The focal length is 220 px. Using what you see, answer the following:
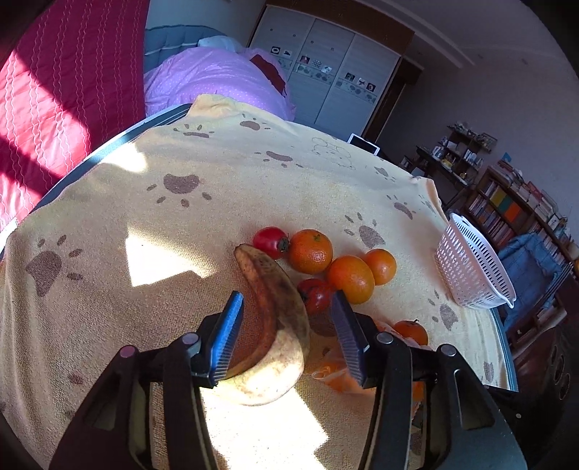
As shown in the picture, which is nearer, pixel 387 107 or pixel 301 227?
pixel 301 227

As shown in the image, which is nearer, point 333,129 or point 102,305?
point 102,305

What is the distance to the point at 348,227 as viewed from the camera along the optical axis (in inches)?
10.69

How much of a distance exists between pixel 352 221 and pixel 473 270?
7.17 inches

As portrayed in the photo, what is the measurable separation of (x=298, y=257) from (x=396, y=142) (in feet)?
16.079

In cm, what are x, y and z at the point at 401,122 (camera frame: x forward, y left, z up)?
(394.2, -251.4, 256.5)

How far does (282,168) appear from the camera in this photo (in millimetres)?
301

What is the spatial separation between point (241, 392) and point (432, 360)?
0.095 metres

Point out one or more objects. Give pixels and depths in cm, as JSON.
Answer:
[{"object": "white wardrobe", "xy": [326, 83], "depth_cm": 296.1}, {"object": "purple duvet", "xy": [217, 78], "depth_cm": 84.9}, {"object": "yellow paw-print cloth", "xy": [181, 224], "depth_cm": 18.5}]

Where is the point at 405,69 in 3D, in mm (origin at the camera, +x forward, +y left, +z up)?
(3496, -2732, 3937)

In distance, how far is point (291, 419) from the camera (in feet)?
0.343

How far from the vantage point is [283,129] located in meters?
0.441

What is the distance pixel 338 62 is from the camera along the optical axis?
2680mm

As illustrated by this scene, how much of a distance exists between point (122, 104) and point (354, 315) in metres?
1.054

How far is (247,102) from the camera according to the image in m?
0.857

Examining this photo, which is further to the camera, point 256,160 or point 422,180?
point 422,180

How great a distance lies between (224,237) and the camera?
193mm

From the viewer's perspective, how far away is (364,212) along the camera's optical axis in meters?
0.313
